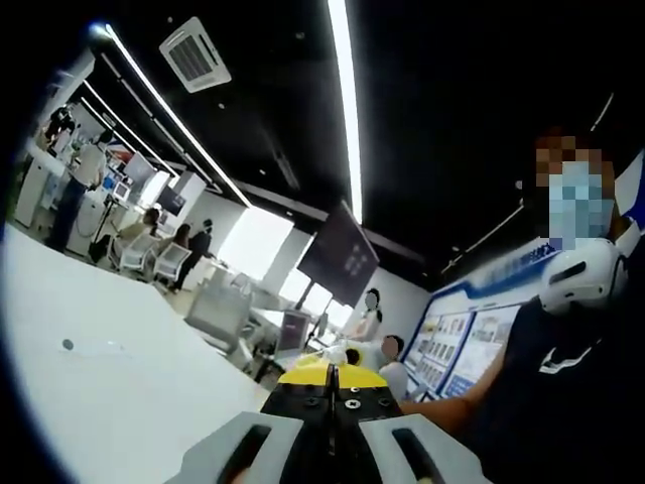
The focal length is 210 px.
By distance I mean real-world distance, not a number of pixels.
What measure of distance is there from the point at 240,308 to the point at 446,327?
272.7cm

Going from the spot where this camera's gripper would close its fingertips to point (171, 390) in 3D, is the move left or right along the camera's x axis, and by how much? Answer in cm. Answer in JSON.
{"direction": "left", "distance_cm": 44.9}

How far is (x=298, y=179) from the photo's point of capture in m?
3.643

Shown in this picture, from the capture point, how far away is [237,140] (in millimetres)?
2989

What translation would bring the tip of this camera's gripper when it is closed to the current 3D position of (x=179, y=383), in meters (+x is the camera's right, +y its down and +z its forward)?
(-0.459, 0.313, 0.317)

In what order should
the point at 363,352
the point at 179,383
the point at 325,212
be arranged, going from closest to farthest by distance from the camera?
the point at 363,352
the point at 179,383
the point at 325,212

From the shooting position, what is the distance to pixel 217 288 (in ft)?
4.833

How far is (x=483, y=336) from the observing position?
1.652m

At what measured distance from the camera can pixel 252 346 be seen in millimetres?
2149

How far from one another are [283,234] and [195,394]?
5.128 metres

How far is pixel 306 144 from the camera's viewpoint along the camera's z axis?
2.599 m

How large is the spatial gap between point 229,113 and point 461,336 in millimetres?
4335

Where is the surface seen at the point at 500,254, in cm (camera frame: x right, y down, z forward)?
(204.6, -10.5, 202.5)

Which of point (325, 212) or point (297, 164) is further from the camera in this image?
point (325, 212)

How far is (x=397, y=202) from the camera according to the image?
2883 mm

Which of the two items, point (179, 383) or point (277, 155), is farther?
point (277, 155)

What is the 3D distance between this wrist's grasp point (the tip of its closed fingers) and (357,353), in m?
0.150

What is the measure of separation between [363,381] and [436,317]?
3895 millimetres

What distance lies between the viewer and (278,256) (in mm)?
5203

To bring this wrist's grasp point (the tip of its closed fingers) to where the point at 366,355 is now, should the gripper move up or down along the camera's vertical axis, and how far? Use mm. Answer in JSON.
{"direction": "down", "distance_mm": 68}

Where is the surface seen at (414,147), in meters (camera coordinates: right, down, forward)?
(0.833, -1.179, 1.840)

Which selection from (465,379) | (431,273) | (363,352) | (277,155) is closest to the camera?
(363,352)

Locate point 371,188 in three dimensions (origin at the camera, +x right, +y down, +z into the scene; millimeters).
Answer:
(537, -1055, 2846)

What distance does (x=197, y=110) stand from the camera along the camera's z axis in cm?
226.3

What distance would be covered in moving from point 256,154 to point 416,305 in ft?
14.579

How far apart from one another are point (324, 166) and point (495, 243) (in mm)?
2704

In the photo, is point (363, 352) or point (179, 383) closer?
point (363, 352)
